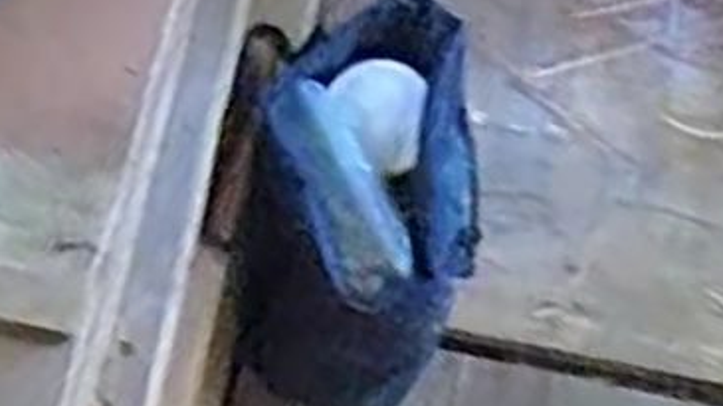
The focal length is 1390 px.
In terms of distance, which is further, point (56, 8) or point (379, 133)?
point (379, 133)

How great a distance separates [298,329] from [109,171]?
320 mm

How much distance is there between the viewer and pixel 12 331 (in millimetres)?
654

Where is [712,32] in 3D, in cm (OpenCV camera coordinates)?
(29.5, -14.3, 119.2)

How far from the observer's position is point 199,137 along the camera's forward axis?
0.824 meters

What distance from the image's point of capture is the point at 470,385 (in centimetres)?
99.2

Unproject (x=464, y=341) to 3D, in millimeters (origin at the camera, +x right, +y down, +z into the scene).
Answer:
(74, 100, 1005)

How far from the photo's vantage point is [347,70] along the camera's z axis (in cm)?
89.9

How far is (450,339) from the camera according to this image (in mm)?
1007

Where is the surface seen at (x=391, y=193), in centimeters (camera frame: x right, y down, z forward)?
(1.8, -0.6, 86.9)

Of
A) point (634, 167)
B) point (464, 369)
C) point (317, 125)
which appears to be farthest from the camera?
point (634, 167)

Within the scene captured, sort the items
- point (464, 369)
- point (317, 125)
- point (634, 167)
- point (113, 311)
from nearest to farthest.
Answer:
point (113, 311) → point (317, 125) → point (464, 369) → point (634, 167)

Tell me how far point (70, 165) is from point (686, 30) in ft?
2.150

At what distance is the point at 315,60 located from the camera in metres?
0.916

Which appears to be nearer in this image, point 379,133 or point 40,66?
point 40,66

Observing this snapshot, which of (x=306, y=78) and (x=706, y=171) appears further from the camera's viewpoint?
(x=706, y=171)

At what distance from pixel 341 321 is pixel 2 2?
1.159ft

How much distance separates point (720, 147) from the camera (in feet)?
3.649

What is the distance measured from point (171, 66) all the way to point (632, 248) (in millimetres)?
438

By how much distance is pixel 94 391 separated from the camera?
69.3 cm

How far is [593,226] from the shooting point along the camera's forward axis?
1.076 meters

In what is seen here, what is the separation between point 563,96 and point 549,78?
0.020m

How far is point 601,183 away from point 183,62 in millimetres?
421
